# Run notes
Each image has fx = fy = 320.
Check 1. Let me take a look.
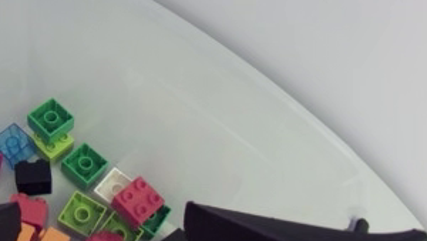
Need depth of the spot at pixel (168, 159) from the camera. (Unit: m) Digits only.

0.251

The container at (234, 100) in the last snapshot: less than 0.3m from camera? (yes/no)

Yes.

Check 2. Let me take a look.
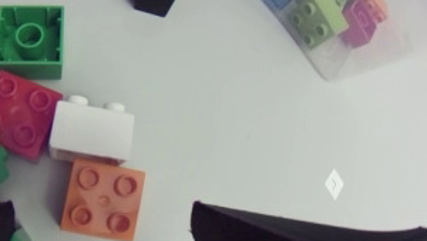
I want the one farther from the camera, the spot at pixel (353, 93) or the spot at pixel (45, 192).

spot at pixel (353, 93)

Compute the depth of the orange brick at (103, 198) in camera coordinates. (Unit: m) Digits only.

0.124

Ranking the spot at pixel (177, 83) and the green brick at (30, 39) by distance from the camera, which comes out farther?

spot at pixel (177, 83)

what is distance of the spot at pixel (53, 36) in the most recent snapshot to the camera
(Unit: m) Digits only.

0.139

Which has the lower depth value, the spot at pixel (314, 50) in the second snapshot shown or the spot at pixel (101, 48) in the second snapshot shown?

spot at pixel (101, 48) in the second snapshot shown

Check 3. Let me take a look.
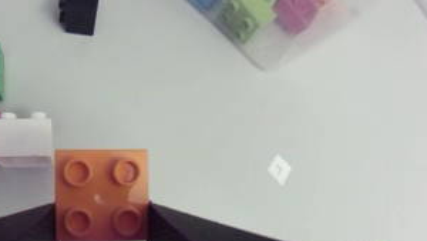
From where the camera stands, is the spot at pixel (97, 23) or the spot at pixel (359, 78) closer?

spot at pixel (97, 23)

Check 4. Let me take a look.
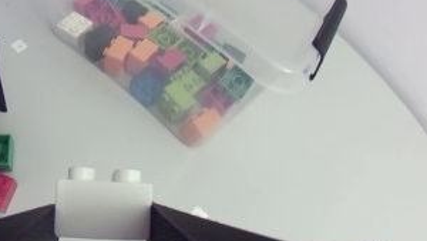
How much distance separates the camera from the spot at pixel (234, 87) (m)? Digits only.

0.236

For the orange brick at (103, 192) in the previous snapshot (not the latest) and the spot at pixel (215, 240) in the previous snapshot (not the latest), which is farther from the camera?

orange brick at (103, 192) in the previous snapshot (not the latest)

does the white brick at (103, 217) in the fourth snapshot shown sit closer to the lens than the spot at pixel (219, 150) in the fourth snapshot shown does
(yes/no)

Yes.

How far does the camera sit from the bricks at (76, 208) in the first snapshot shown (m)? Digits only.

0.247

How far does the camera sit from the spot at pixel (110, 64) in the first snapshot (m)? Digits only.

0.222

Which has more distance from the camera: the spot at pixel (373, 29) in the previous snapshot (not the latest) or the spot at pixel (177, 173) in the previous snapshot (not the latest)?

spot at pixel (373, 29) in the previous snapshot (not the latest)

